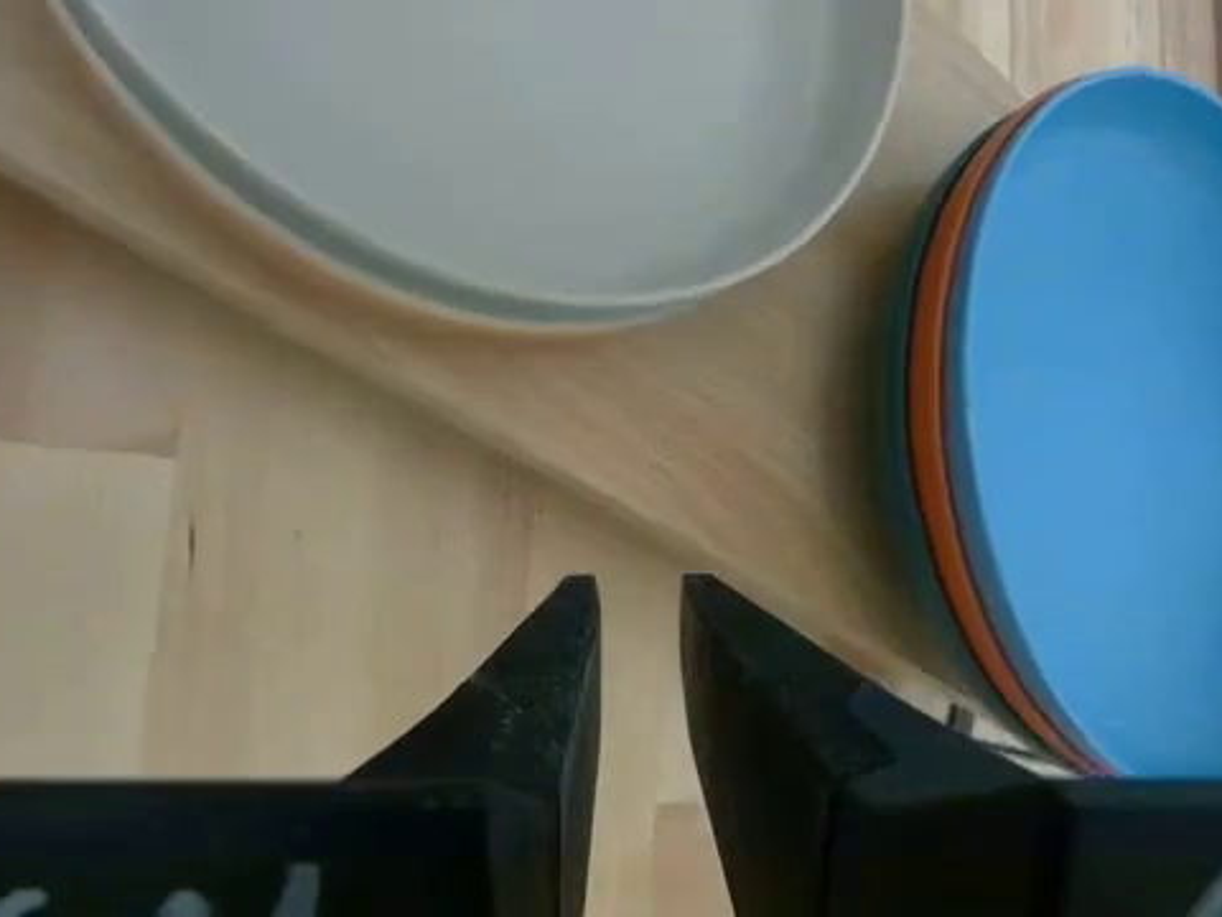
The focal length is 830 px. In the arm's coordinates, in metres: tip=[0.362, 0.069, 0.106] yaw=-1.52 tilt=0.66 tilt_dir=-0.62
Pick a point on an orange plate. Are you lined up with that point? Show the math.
Orange plate: pixel (935, 497)
Spot straight below the gripper: (417, 589)
Error right in the image ≈ 0.103 m
Error up in the image ≈ 0.023 m
Image right, in the arm's axes = (cos(yaw), sin(yaw)) = (cos(-1.52), sin(-1.52)) = (0.051, -0.999)
Image up, in the arm's axes = (-sin(yaw), cos(yaw)) = (0.999, 0.051)
Move = error right × image right + error up × image up = 0.103 × (0.051, -0.999) + 0.023 × (0.999, 0.051) = (0.028, -0.102) m
New position = tip + move = (0.362, 0.069) + (0.028, -0.102) = (0.390, -0.033) m
Length of the move = √(0.028² + (-0.102)²) = 0.106 m
Lined up (within 0.02 m)? 0.106 ≥ 0.02, so no
